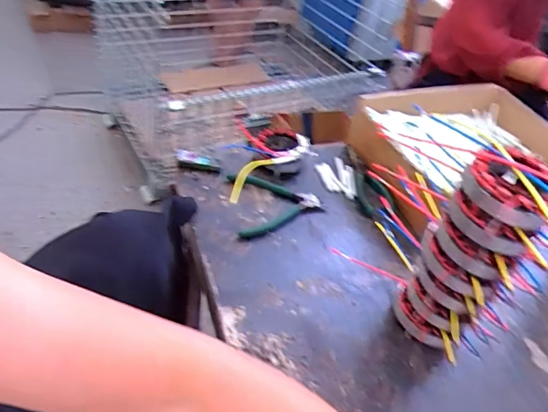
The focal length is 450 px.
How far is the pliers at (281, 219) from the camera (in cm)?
64.7
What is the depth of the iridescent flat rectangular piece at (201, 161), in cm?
68.8
